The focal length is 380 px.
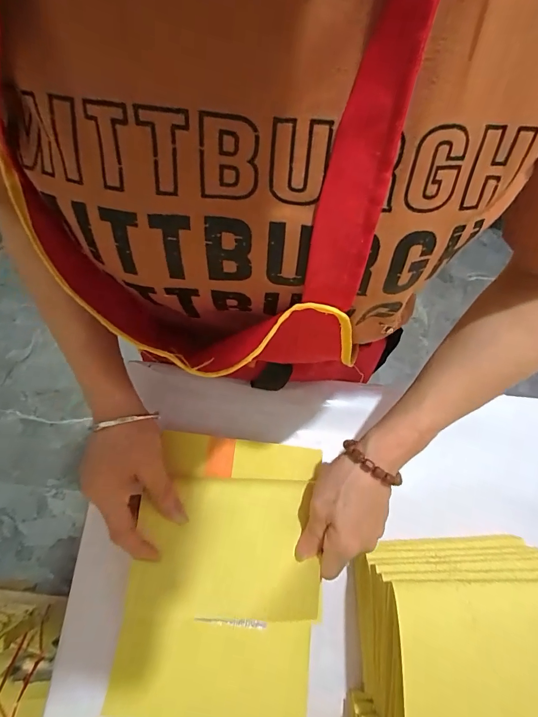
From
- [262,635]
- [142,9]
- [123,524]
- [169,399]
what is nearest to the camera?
[142,9]

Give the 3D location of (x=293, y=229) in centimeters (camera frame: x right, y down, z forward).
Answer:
(1.0, -5.5, 16.2)

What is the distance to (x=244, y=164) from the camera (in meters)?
0.147

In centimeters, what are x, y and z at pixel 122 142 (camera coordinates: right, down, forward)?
(-5.6, -8.2, 14.4)

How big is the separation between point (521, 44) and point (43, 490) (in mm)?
1433

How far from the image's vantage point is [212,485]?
13.68 inches

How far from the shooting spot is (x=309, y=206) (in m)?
0.156

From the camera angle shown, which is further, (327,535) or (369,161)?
(327,535)

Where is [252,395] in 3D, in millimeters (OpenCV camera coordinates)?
(-18, 41, 417)

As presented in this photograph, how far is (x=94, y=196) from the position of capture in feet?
0.521

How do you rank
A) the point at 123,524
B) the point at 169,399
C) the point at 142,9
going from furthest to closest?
the point at 169,399, the point at 123,524, the point at 142,9

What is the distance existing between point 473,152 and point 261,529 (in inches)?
12.10

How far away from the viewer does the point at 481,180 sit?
0.504 ft

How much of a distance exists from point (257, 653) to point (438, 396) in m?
0.263

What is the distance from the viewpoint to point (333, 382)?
42.8 cm

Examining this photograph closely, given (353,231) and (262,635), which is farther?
(262,635)

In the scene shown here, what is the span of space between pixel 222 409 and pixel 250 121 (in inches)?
12.10

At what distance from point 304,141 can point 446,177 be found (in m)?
0.058

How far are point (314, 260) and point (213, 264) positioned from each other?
0.152ft

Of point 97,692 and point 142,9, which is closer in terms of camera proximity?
point 142,9

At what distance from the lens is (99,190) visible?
0.513ft

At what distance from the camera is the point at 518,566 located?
1.050 feet

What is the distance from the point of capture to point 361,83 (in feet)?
0.424
